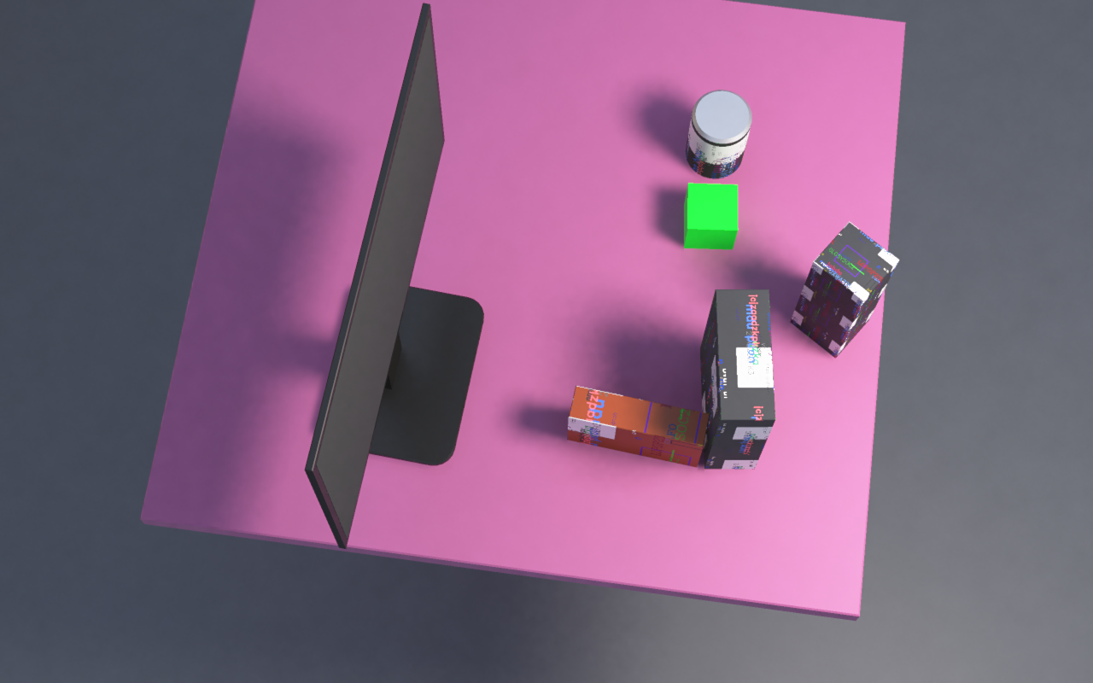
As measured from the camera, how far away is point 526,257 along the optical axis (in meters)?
2.24

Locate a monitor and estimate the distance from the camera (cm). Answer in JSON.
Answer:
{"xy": [374, 316], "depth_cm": 186.7}

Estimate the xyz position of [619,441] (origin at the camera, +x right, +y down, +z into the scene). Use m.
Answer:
(0.087, 0.119, 2.118)

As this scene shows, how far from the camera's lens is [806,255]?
224.3 centimetres

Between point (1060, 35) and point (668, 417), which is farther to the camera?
point (1060, 35)

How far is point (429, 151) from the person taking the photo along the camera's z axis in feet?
6.70

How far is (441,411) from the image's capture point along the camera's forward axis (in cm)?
215.9

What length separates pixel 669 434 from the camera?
81.30 inches

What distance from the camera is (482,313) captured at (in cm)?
220.3

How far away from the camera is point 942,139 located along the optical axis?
3189 millimetres

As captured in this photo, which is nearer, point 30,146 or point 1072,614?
point 1072,614

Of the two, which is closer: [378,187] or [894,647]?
[378,187]

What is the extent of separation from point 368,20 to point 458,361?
1.637ft

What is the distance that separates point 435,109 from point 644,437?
1.477 ft

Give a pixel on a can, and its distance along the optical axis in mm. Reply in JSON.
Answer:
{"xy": [718, 134], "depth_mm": 2177}

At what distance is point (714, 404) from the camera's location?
202.7 centimetres

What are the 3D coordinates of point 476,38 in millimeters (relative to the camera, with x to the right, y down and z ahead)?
(-93, -399, 2345)

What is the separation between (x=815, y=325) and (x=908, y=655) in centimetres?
92.0

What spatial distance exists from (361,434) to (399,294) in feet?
0.58
